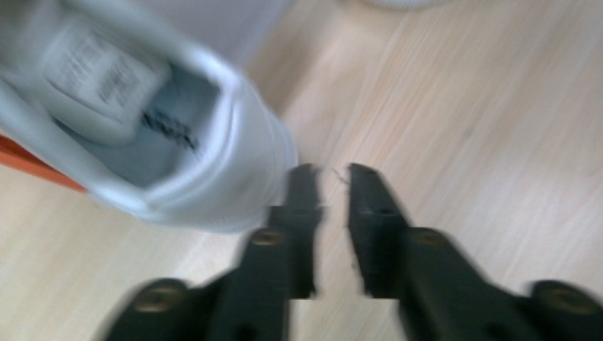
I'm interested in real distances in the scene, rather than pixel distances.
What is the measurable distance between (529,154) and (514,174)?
0.018m

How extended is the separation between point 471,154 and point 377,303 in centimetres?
12.0

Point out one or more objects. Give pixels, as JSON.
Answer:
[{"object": "shoe", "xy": [212, 164]}]

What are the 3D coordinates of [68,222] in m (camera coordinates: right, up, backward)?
(-0.166, -0.037, -0.218)

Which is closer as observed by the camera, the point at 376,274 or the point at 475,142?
the point at 376,274

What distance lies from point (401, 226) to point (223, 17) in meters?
0.207

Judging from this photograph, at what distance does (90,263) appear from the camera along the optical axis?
0.215 metres

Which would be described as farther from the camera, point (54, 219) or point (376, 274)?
point (54, 219)

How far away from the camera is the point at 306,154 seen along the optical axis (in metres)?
0.216

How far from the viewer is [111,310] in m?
0.211

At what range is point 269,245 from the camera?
0.067 metres

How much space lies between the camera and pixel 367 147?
0.705 ft

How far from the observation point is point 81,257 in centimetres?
21.5

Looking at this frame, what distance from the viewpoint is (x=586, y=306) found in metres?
0.052

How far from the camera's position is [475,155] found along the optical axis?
21.1 centimetres

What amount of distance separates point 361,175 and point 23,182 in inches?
10.04

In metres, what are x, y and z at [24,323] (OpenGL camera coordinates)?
(-0.191, -0.105, -0.212)

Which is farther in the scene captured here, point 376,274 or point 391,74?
point 391,74
